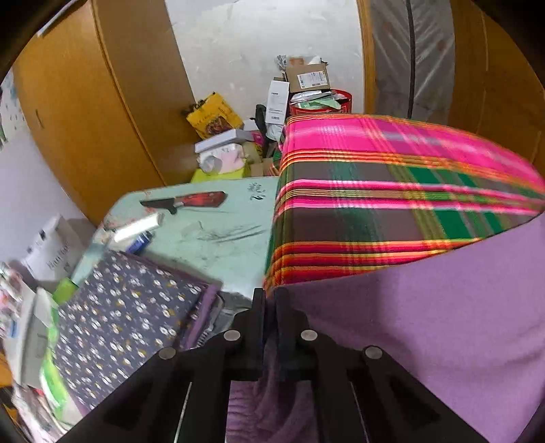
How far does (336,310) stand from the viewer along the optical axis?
0.106 m

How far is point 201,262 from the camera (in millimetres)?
314

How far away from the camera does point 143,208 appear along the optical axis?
445mm

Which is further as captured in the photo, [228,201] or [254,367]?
[228,201]

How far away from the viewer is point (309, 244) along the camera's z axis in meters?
0.153

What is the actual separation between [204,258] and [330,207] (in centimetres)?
22.2

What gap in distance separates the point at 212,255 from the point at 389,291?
270mm

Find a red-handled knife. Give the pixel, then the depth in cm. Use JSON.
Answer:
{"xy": [191, 201], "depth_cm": 39.8}

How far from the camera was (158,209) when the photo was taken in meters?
0.425

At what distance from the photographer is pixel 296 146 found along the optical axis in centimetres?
25.0

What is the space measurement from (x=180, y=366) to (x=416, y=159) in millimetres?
301

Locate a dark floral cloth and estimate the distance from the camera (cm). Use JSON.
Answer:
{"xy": [129, 317], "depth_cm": 19.5}

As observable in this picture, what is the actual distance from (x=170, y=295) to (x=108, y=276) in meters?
0.107

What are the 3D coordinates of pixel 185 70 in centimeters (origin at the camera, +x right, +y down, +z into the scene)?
(-47.2, -93.8, 80.2)

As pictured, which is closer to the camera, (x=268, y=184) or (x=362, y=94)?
(x=268, y=184)

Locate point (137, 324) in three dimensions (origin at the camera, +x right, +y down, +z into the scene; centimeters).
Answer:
(-15.3, 9.8, 19.1)

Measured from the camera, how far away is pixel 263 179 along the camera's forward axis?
42.3 cm

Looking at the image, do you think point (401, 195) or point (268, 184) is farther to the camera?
point (268, 184)

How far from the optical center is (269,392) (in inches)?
3.28
